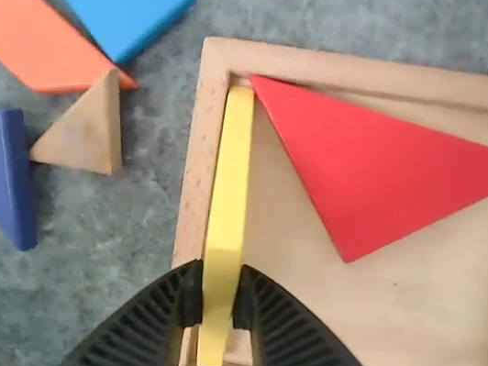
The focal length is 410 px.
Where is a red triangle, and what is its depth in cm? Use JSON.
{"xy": [374, 173], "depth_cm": 13.2}
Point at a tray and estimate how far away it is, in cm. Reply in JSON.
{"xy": [357, 67], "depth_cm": 13.1}
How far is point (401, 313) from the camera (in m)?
0.14
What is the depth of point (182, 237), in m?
0.14
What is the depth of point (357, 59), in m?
0.13
